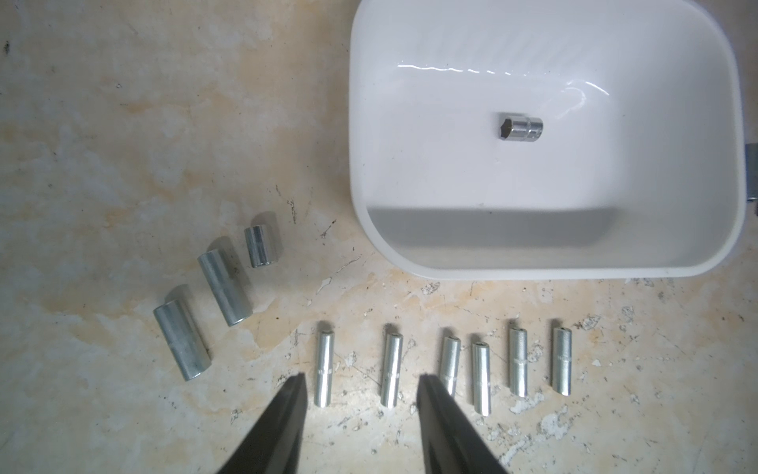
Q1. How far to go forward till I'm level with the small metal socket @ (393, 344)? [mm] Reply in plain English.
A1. 75 mm or so.

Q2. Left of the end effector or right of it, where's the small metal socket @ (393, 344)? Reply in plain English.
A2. right

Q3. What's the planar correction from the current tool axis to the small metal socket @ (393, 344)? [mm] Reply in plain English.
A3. The gripper should go 17 mm right and 62 mm down.

